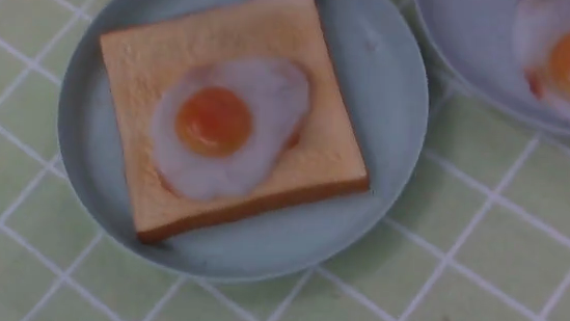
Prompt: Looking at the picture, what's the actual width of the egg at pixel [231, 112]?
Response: 77 mm

